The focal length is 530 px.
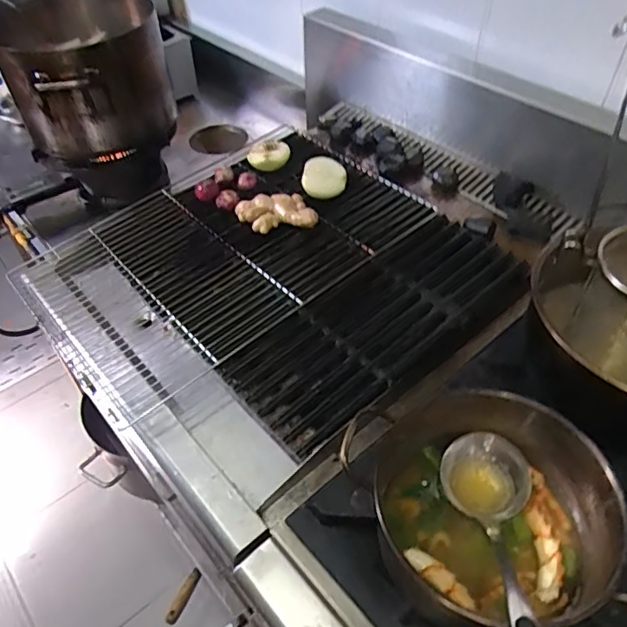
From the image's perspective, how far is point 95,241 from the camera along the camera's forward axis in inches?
35.45

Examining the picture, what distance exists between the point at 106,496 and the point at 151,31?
1139mm

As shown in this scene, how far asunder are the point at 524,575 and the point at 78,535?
1254 mm

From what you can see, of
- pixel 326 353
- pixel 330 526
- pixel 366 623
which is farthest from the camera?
pixel 326 353

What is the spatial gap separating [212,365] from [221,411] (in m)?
0.07

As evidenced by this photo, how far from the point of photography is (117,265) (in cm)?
87.9

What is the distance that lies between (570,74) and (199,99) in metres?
0.95

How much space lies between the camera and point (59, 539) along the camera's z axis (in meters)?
1.39

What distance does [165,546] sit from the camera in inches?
54.11

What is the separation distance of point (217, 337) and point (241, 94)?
3.377 ft

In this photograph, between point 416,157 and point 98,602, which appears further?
point 98,602

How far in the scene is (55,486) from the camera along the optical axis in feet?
5.11

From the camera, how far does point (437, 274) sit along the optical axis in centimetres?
80.5

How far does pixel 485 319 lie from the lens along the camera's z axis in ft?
2.59

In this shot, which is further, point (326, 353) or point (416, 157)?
point (416, 157)

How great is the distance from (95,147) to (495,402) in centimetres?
92.5

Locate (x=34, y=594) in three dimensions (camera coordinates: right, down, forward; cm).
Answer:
(-70.4, 70.8, 133.1)

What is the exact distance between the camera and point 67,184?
3.931 feet

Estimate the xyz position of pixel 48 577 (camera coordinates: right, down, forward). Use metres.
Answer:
(-0.679, 0.676, 1.355)

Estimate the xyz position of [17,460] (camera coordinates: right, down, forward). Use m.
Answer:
(-0.903, 0.448, 1.617)

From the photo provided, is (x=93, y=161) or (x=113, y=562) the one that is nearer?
(x=93, y=161)

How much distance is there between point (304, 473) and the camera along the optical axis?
0.65 meters

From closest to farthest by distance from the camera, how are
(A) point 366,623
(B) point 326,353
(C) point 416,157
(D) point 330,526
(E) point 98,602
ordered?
(A) point 366,623 < (D) point 330,526 < (B) point 326,353 < (C) point 416,157 < (E) point 98,602
